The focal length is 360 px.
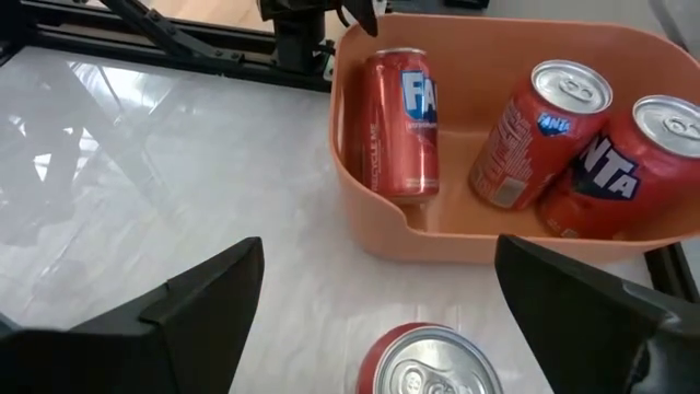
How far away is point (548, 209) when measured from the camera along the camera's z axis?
30.7 centimetres

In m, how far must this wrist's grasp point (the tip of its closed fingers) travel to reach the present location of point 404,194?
0.169

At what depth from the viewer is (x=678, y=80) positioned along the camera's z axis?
28.0 cm

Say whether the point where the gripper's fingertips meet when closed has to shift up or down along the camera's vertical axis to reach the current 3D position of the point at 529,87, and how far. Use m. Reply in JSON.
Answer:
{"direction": "up", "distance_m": 0.096}

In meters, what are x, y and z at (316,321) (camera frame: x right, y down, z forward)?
(-0.026, 0.100, 0.283)

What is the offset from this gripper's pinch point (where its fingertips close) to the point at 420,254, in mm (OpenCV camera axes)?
(43, 26, 158)

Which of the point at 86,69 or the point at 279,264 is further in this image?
the point at 86,69

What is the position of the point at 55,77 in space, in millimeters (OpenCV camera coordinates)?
(-360, -145, 431)

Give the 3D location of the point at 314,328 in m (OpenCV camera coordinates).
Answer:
(-0.027, 0.105, 0.279)

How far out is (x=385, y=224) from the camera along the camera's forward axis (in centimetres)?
24.1

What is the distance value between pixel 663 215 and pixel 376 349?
0.230 metres

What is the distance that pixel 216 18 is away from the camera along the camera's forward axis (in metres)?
0.486

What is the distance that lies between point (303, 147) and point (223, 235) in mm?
126

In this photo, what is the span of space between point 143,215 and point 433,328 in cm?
29.0

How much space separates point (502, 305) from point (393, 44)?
23.9 centimetres

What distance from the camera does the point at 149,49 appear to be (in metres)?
0.435

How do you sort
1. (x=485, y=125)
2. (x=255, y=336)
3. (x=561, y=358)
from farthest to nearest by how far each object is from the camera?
(x=485, y=125)
(x=255, y=336)
(x=561, y=358)

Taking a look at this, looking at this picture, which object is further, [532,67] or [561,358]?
[532,67]

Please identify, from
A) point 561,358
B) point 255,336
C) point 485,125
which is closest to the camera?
point 561,358

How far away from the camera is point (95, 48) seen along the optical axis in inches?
17.49

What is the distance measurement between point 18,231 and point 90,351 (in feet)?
1.260

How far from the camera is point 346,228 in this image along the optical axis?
1.082 feet

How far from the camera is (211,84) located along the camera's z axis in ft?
1.417

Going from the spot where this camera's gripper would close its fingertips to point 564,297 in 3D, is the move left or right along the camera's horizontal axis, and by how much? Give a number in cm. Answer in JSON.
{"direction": "right", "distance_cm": 3.8}

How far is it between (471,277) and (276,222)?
0.595 ft

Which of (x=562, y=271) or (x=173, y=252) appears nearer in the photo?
(x=562, y=271)

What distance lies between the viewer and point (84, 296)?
28.7 cm
